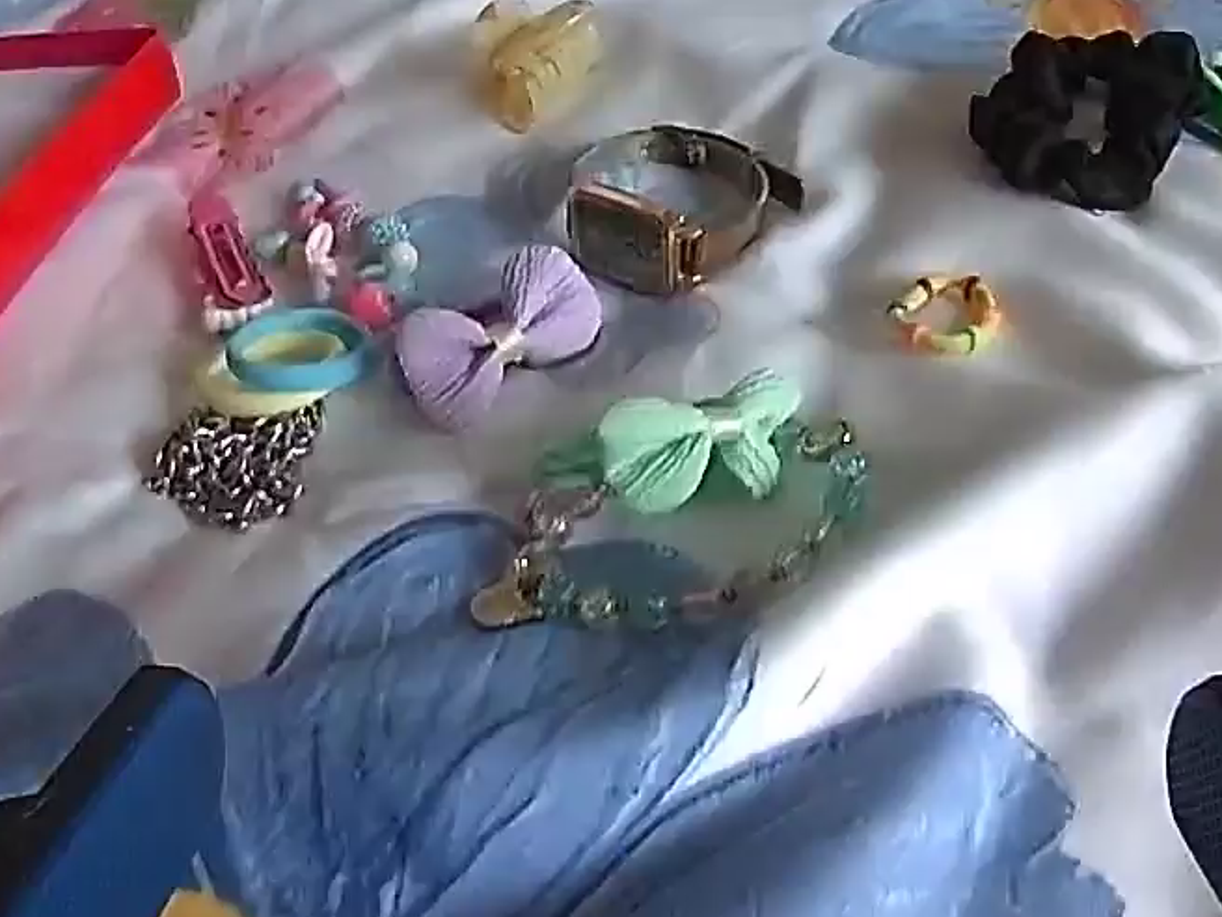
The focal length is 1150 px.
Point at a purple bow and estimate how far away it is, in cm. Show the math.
Position in the image: (544, 317)
Edges: (406, 390), (588, 281)
Span in pixels = sqrt((588 - 406)^2 + (390 - 281)^2) = 212 px
True span ≈ 4.9 cm
Distance = focal length * true span / span in pixels = 1150 * 4.9 / 212 = 26.6 cm
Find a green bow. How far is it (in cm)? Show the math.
Position in the image: (658, 444)
Edges: (598, 456), (777, 431)
Span in pixels = sqrt((777 - 598)^2 + (456 - 431)^2) = 181 px
True span ≈ 3.6 cm
Distance = focal length * true span / span in pixels = 1150 * 3.6 / 181 = 22.9 cm
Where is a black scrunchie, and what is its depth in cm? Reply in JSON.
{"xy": [1144, 81], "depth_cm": 30.0}
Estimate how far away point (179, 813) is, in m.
0.095
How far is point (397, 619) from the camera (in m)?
0.207
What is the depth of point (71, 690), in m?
0.190
